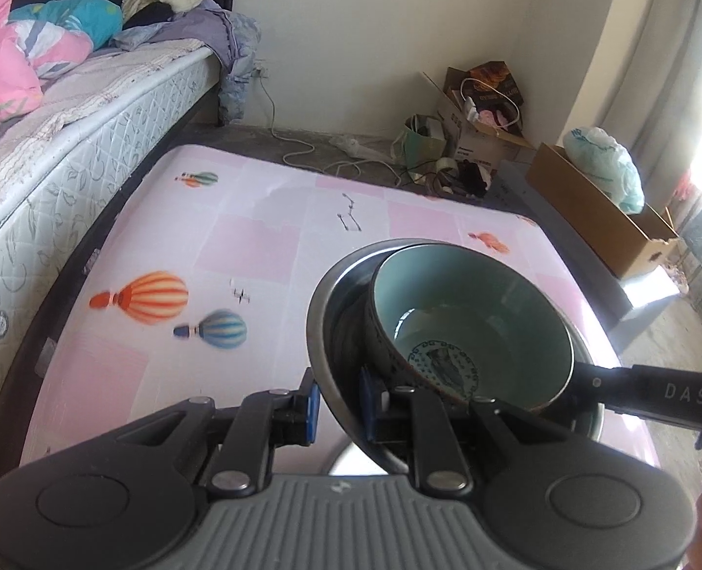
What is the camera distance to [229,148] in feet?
4.791

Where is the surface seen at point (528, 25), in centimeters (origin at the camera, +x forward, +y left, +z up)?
(119.8, -81.8, 117.7)

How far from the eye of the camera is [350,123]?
167.4cm

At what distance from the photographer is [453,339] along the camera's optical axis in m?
0.201

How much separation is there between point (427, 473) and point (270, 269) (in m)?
0.317

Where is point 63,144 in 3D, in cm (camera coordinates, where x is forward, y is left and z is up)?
(45.4, 49.9, 24.7)

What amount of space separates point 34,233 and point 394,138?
1.622m

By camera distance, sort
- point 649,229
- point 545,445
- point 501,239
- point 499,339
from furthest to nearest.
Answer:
point 649,229
point 501,239
point 499,339
point 545,445

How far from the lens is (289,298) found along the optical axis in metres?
0.341

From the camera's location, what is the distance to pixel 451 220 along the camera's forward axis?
0.497 meters

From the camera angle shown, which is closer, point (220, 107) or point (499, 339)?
point (499, 339)

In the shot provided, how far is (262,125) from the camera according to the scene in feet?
5.436

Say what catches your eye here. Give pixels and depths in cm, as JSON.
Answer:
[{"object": "cardboard box", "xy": [476, 144], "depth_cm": 136.8}, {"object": "metal bowl", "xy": [336, 347], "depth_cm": 15.7}, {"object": "green bowl", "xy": [473, 327], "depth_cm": 20.5}]

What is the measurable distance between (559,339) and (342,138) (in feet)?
5.447

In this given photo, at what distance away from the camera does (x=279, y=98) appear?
1568 millimetres

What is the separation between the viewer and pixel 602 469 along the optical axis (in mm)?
54

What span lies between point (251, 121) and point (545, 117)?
134.9cm

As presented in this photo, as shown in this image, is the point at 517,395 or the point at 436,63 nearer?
the point at 517,395
